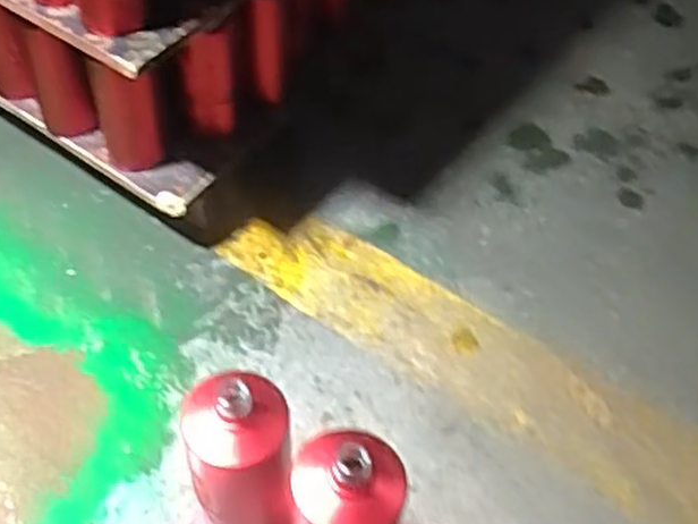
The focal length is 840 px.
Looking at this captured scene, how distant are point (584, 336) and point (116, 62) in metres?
0.61

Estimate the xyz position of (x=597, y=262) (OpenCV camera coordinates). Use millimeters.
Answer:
(304, 0, 1092)

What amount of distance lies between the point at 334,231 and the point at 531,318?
10.41 inches

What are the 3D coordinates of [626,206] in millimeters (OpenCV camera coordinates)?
(355, -72, 1148)

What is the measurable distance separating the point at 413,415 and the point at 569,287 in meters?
0.26

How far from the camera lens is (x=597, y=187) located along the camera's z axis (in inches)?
45.90

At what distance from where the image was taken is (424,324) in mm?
1030

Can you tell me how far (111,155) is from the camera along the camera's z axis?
1058 mm

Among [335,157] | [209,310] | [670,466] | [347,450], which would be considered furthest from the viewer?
[335,157]

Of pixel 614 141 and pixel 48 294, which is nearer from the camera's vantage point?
pixel 48 294

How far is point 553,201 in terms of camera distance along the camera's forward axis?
3.785ft

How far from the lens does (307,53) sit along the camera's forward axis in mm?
1191

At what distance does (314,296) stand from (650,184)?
0.48 m

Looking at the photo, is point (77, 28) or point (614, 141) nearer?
point (77, 28)

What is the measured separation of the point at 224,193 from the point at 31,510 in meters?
0.44

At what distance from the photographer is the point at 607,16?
1.39 meters

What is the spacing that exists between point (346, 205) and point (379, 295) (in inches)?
5.79

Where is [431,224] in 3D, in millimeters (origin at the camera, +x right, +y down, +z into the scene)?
(104, -50, 1115)

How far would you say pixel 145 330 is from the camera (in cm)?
100.7

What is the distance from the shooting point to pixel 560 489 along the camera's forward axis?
3.014 feet

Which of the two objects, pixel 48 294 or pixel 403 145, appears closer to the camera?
pixel 48 294

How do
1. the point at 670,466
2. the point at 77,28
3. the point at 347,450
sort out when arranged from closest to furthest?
the point at 347,450, the point at 77,28, the point at 670,466

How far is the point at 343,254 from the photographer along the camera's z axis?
1.08 meters
